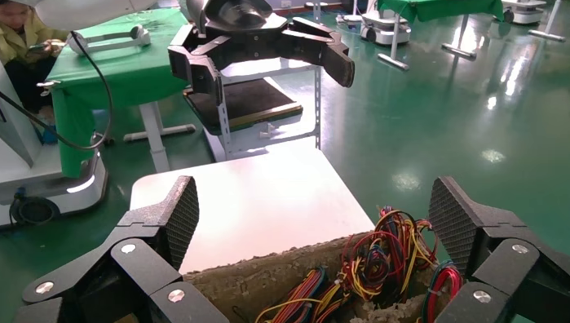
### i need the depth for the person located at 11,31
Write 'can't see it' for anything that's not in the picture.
Approximately 5.9 ft.

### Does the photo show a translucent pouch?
No.

